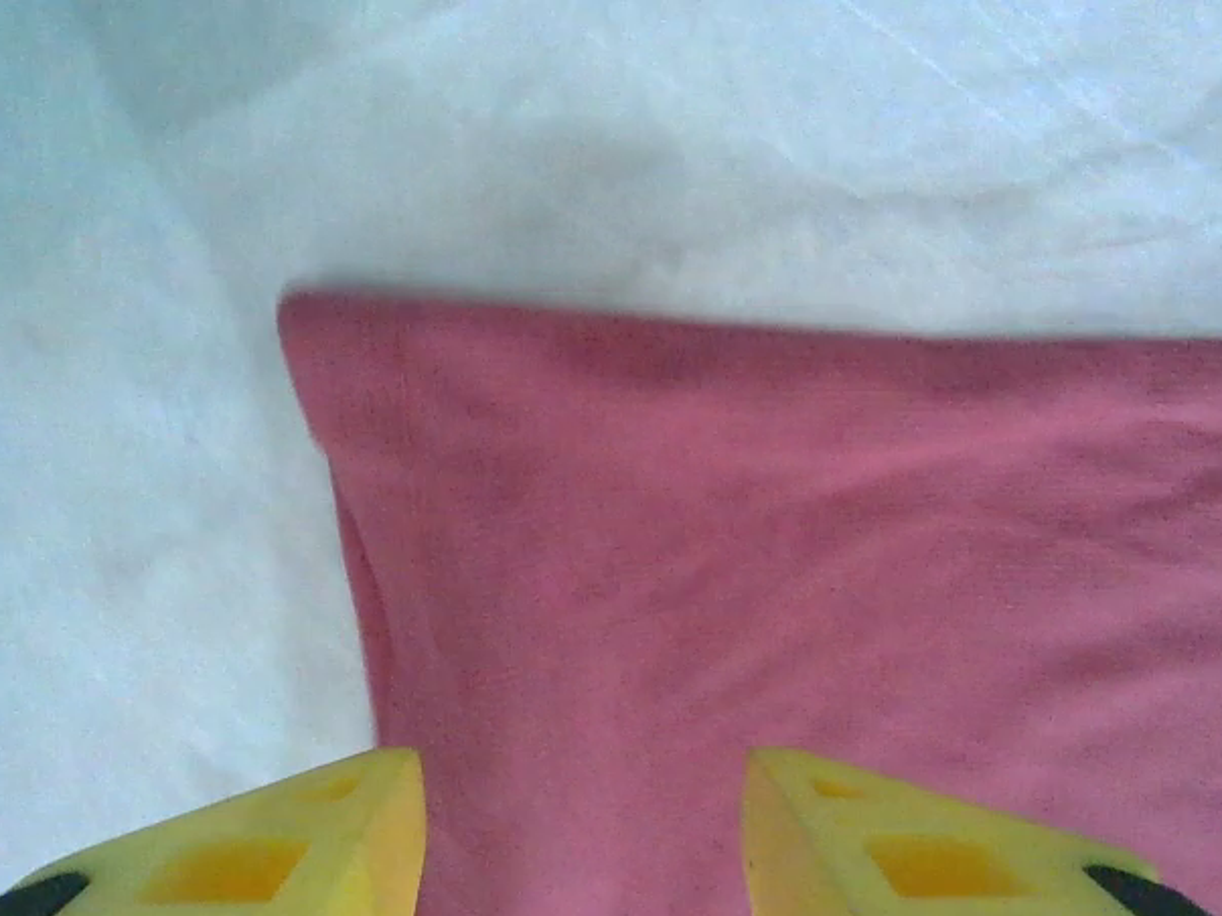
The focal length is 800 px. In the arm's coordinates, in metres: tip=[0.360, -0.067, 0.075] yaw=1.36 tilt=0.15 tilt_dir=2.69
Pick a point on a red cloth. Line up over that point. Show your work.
Red cloth: pixel (649, 548)
Spot straight below the gripper: (569, 591)
Gap right in the picture: about 0.015 m
Gap up in the picture: about 0.008 m
Picture right, in the arm's axes = (cos(yaw), sin(yaw)) = (cos(1.36), sin(1.36)) = (0.209, 0.978)
Picture up, in the arm's axes = (-sin(yaw), cos(yaw)) = (-0.978, 0.209)
Move = gap right * picture right + gap up * picture up = 0.015 * (0.209, 0.978) + 0.008 * (-0.978, 0.209) = (-0.005, 0.016) m
New position = tip + move = (0.360, -0.067) + (-0.005, 0.016) = (0.355, -0.051) m
Distance to move = sqrt((-0.005)^2 + 0.016^2) = 0.017 m
Lined up before moving (within 0.02 m)? 0.017 < 0.02, so yes
